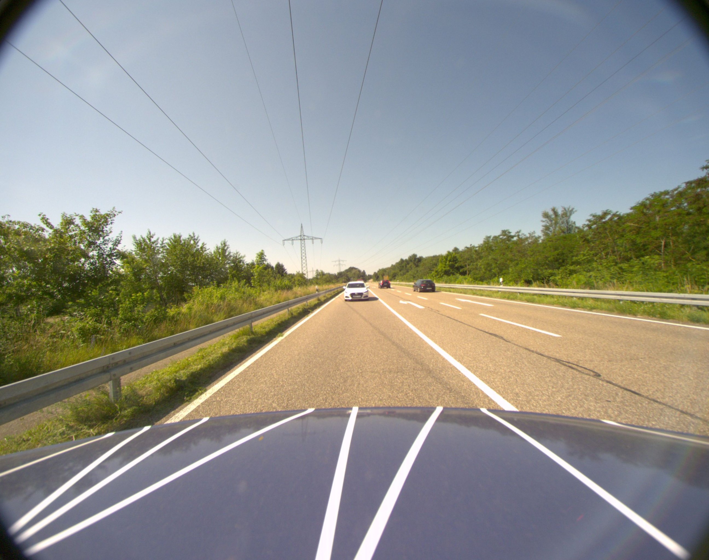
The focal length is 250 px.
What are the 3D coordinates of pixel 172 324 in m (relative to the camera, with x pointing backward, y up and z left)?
(-9.95, -1.68, 7.33)

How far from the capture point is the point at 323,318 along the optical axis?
11.2 metres

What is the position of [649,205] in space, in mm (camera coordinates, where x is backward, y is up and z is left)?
(-16561, 5137, -19521)

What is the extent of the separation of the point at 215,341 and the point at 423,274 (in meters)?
62.0

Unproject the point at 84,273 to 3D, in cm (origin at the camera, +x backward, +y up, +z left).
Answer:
(-923, 36, 1006)

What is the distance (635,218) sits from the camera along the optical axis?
16472 millimetres

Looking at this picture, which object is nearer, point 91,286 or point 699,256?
point 91,286

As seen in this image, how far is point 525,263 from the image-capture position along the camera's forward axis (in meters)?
23.7

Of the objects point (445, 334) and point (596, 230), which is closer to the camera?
point (445, 334)

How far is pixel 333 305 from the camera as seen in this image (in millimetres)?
17325

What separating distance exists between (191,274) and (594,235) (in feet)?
134

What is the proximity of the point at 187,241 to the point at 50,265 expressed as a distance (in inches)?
815

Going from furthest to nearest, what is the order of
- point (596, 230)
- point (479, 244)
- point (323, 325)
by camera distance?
point (479, 244)
point (596, 230)
point (323, 325)

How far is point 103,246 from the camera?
9.56 metres

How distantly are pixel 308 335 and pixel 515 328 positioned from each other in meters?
6.40

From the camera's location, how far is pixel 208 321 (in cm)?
1047

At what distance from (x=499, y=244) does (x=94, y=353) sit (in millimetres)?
38855

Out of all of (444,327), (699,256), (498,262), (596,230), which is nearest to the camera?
(444,327)

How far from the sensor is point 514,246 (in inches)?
1434

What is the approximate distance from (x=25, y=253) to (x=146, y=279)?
18.1 meters

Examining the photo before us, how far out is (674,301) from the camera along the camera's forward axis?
7552 mm

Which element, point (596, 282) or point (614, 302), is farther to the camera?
point (596, 282)

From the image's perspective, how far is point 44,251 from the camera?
7.94 metres
